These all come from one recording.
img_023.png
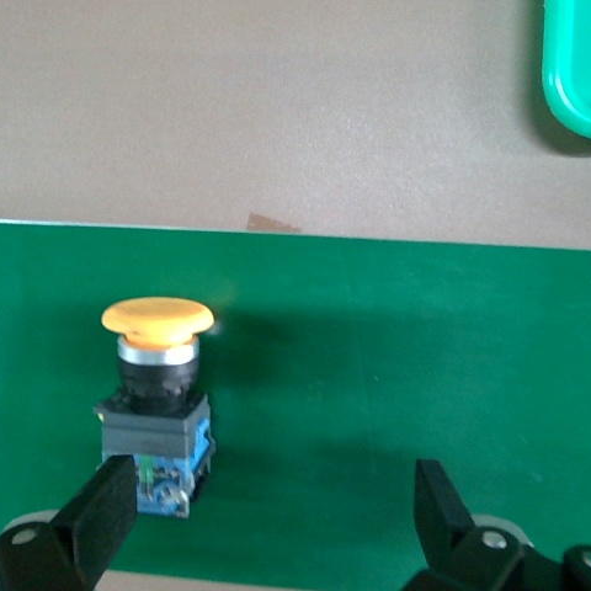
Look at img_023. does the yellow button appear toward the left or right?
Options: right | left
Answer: left
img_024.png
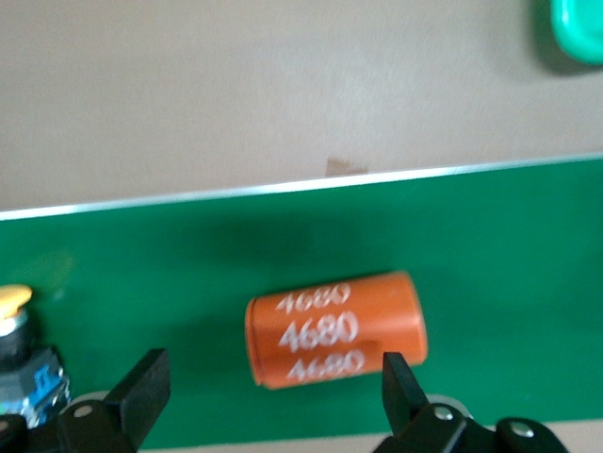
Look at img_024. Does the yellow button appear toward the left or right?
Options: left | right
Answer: left
